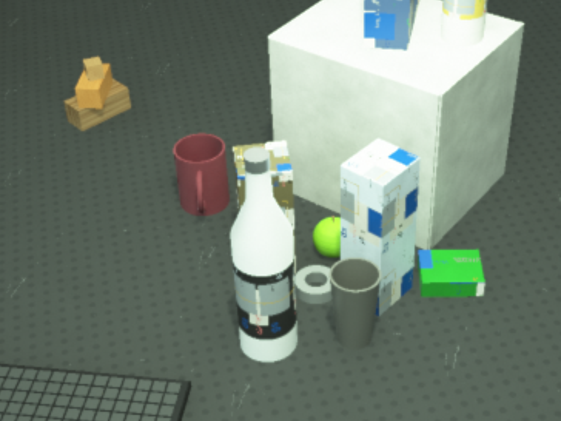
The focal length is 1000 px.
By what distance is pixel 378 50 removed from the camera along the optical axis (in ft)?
4.566

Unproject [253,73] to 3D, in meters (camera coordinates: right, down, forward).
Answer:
(-0.050, -0.256, 1.874)

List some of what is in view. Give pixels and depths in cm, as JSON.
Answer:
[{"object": "block", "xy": [94, 90], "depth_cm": 169.8}, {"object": "keyboard", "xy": [42, 412], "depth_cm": 121.7}, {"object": "box", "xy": [381, 215], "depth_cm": 124.3}]

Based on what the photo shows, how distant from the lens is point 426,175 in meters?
1.379

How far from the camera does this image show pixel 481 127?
144.6cm

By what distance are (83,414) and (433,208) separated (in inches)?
21.99

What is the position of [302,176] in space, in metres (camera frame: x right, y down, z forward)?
(0.034, -0.052, 1.540)

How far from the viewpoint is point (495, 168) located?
155.6 cm

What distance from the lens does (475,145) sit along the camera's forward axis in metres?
1.453

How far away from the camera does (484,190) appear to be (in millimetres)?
1552

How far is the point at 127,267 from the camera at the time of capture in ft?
4.762

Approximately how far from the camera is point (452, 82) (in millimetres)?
1316
